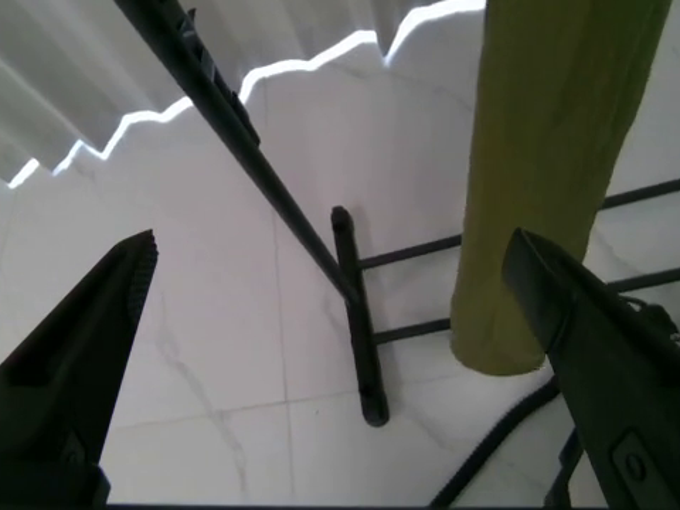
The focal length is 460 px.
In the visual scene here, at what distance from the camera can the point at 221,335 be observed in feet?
2.899

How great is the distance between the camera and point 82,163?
1221mm

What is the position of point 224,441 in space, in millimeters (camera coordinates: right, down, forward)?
(-202, 327, 789)

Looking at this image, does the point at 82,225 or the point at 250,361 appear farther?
the point at 82,225

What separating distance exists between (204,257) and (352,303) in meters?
0.371

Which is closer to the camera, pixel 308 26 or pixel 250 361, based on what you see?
pixel 250 361

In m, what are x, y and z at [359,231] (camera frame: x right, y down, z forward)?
(0.035, -0.045, 0.912)

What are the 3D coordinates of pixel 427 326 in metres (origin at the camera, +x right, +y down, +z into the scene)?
(0.143, 0.121, 0.793)

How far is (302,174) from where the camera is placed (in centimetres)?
101.0

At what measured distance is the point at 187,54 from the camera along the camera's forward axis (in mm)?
351

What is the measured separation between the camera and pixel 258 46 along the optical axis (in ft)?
3.671

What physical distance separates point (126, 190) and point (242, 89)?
39.2 centimetres

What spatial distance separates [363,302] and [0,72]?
3.274 ft

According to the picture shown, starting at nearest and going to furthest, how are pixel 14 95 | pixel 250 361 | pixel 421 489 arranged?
pixel 421 489, pixel 250 361, pixel 14 95

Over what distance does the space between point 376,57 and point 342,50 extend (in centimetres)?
9.3

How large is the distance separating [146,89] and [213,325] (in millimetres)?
684

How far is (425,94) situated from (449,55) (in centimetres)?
11.4

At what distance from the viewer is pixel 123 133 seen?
4.024ft

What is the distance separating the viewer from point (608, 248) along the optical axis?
2.569 feet

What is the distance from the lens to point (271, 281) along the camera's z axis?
91.1cm

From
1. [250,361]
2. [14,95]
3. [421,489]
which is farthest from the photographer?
[14,95]

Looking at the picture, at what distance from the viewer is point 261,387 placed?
0.817 m

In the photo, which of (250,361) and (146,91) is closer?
(250,361)
